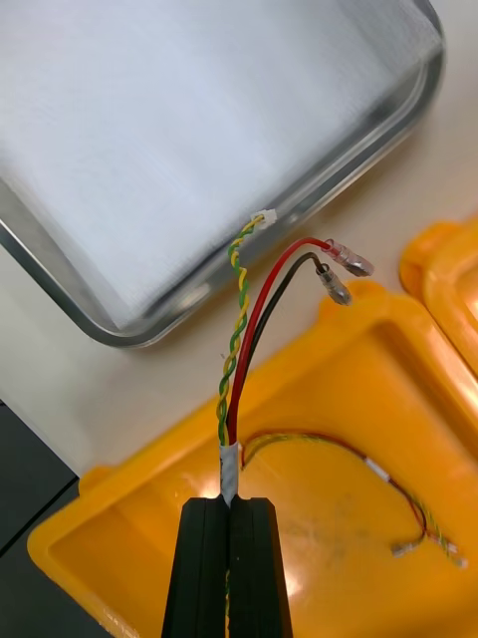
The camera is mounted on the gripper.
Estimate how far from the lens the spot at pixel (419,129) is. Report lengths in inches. 9.0in
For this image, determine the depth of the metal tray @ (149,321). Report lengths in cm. 24.9cm
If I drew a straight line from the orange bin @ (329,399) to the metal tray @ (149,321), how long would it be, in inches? 5.4in
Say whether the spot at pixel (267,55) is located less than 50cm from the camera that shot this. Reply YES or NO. YES
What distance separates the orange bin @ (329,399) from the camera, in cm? 28.0cm
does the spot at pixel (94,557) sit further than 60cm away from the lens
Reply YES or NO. NO
